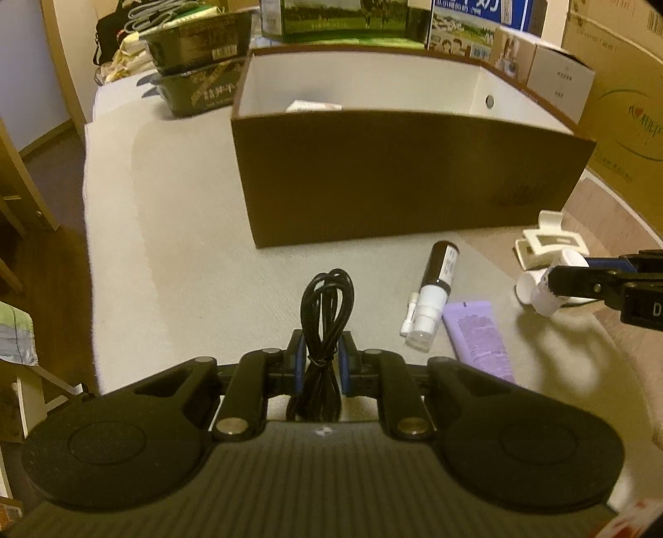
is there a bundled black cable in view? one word Yes
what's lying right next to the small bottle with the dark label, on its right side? a purple tube
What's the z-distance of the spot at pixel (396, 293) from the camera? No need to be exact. 23 cm
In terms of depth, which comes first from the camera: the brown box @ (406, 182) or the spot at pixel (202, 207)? the brown box @ (406, 182)
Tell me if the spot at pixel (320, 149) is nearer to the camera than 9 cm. no
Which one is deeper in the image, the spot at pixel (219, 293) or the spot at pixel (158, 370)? the spot at pixel (219, 293)
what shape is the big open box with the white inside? long and rectangular
